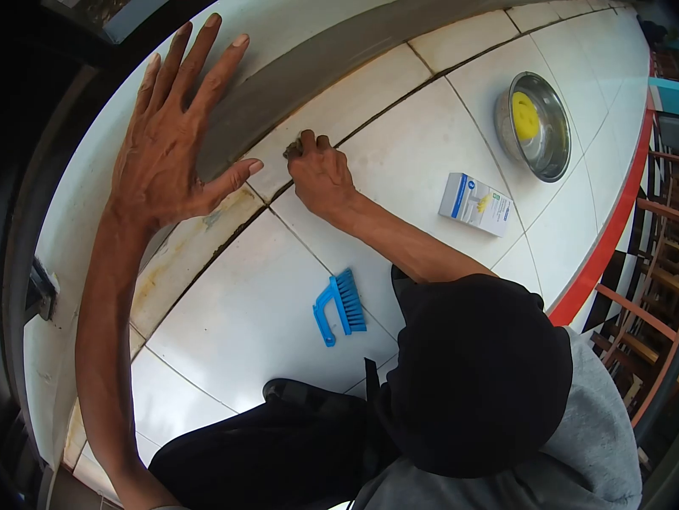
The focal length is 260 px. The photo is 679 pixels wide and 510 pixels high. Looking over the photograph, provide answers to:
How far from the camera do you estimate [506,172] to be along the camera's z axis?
1.493 ft

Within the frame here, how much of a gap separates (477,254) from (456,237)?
0.069 meters

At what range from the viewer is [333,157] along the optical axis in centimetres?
31.0

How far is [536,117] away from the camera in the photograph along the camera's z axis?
36.3 cm

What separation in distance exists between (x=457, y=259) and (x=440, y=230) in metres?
0.176

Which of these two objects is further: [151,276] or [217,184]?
[151,276]

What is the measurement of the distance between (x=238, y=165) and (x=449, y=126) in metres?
0.389

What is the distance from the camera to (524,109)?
356 millimetres

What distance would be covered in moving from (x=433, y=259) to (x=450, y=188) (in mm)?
209

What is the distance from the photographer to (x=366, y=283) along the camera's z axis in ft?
1.501

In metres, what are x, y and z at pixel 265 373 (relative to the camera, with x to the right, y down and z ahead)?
(-0.152, 0.239, 0.477)

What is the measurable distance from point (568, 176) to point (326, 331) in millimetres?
745

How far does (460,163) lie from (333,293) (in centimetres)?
33.5

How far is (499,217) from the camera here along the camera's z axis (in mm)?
436

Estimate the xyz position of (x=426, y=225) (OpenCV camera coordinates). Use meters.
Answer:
(0.154, -0.053, 0.448)

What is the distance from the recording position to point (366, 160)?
0.403 m

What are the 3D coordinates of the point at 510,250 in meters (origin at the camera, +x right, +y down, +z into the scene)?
(0.391, -0.012, 0.509)

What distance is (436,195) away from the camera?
1.436ft

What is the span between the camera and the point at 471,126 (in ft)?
1.356
